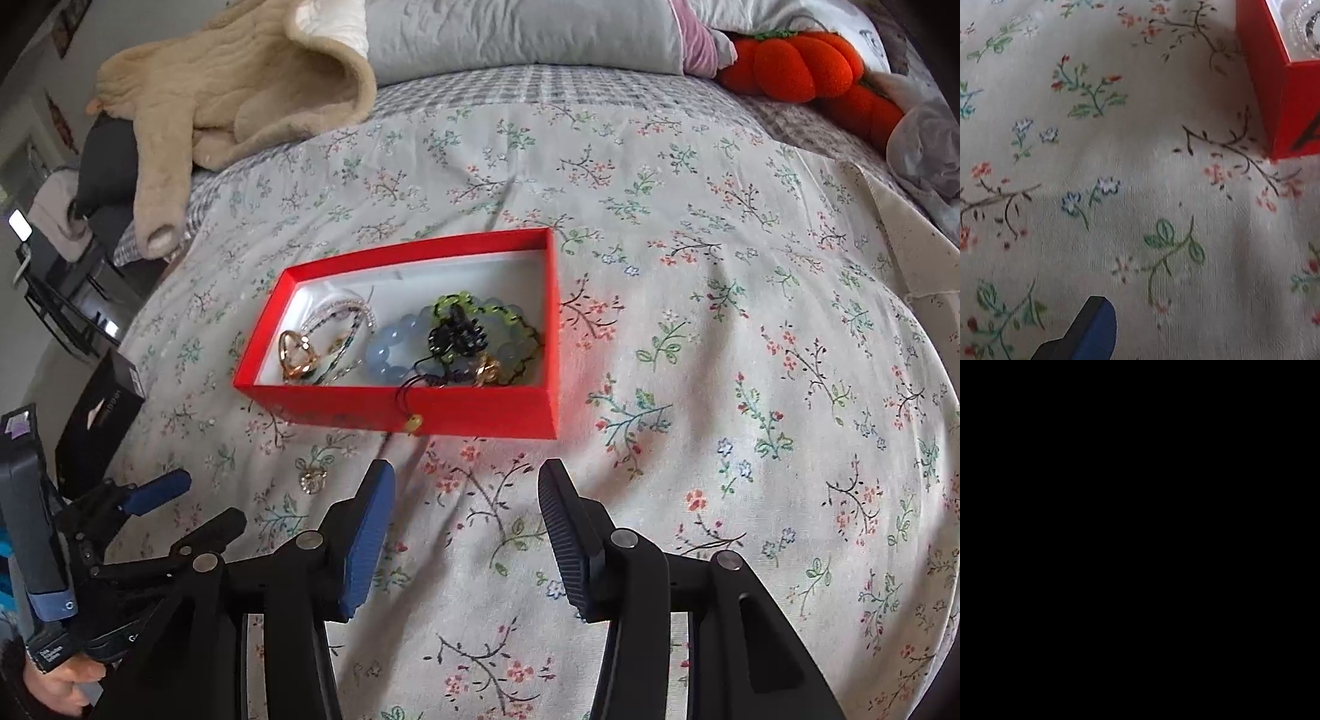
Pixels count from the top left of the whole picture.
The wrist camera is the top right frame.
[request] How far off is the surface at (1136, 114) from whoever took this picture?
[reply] 17.7 cm
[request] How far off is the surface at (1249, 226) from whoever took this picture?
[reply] 14.5 cm
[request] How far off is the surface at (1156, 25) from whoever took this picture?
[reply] 21.5 cm
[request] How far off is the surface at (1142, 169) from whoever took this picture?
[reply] 16.1 cm
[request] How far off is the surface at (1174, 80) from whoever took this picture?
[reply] 18.7 cm
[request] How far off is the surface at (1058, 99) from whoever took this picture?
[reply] 19.3 cm
